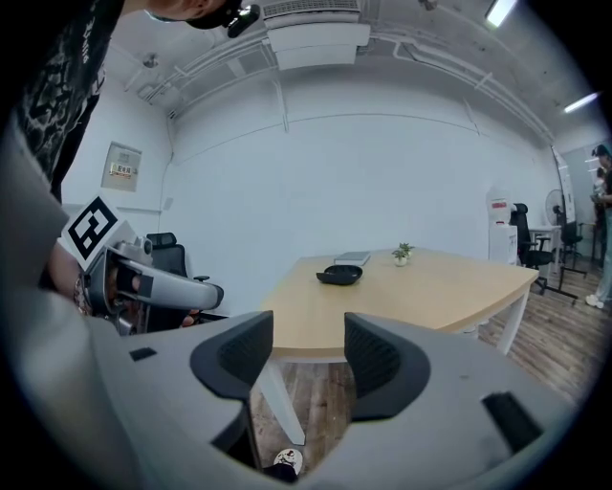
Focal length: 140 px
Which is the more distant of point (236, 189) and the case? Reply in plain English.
Between point (236, 189) and the case, the one lying at greater depth is point (236, 189).

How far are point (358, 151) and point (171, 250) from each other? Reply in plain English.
Point (358, 151) and point (171, 250) sit about 2.26 m from each other.

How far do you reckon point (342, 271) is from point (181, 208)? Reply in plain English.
A string stretched from point (342, 271) to point (181, 208) would measure 2.10 m.

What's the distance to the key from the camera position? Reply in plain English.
No key in view, so I can't say.

